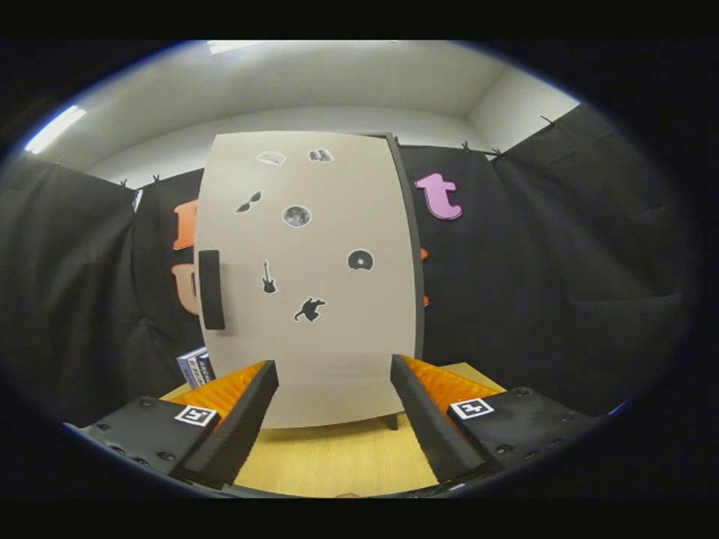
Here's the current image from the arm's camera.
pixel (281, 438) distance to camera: 18.8 in
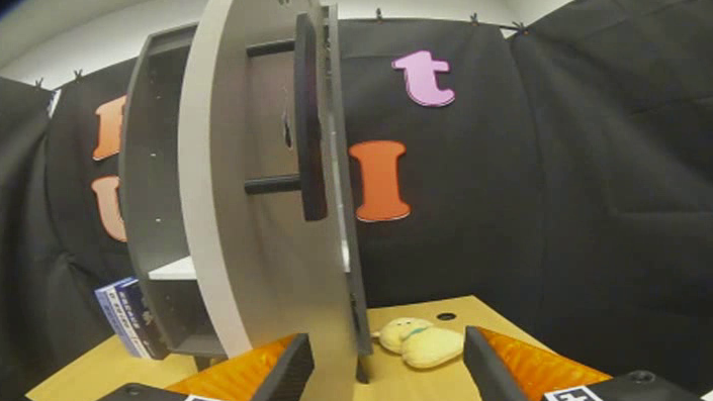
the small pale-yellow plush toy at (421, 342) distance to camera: 24.3 in
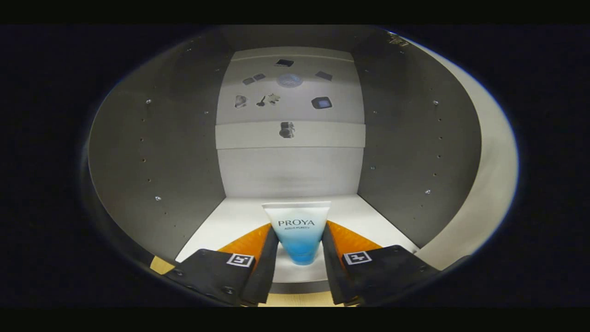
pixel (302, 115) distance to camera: 13.3 in
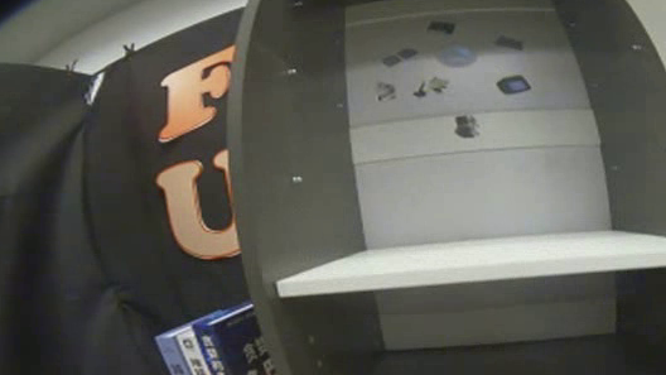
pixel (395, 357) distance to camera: 22.4 in
